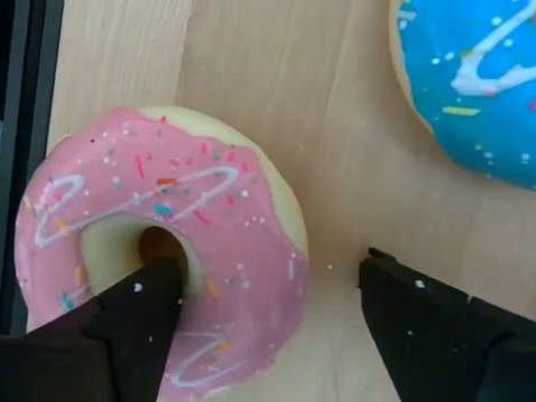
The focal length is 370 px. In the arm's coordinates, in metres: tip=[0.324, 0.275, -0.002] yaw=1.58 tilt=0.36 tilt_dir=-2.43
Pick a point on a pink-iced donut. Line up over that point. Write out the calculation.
Pink-iced donut: pixel (160, 168)
Spot straight below the gripper: (271, 265)
Offset right in the picture ≈ -0.021 m
Offset up in the picture ≈ 0.029 m
Picture right, in the arm's axes = (cos(yaw), sin(yaw)) = (cos(1.58), sin(1.58)) = (-0.009, 1.000)
Picture up, in the arm's axes = (-sin(yaw), cos(yaw)) = (-1.000, -0.009)
Move = offset right × picture right + offset up × picture up = -0.021 × (-0.009, 1.000) + 0.029 × (-1.000, -0.009) = (-0.029, -0.021) m
Goal = tip + move = (0.324, 0.275) + (-0.029, -0.021) = (0.295, 0.254) m
Length of the move = √((-0.029)² + (-0.021)²) = 0.036 m
Lined up before the move (within 0.02 m)? 0.036 ≥ 0.02, so no
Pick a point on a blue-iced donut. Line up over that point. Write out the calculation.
Blue-iced donut: pixel (495, 60)
Spot straight below the gripper: (271, 265)
Offset right in the picture ≈ 0.044 m
Offset up in the picture ≈ 0.049 m
Picture right, in the arm's axes = (cos(yaw), sin(yaw)) = (cos(1.58), sin(1.58)) = (-0.009, 1.000)
Picture up, in the arm's axes = (-sin(yaw), cos(yaw)) = (-1.000, -0.009)
Move = offset right × picture right + offset up × picture up = 0.044 × (-0.009, 1.000) + 0.049 × (-1.000, -0.009) = (-0.049, 0.044) m
Goal = tip + move = (0.324, 0.275) + (-0.049, 0.044) = (0.275, 0.319) m
Length of the move = √((-0.049)² + 0.044²) = 0.066 m
Lined up before the move (within 0.02 m)? 0.066 ≥ 0.02, so no
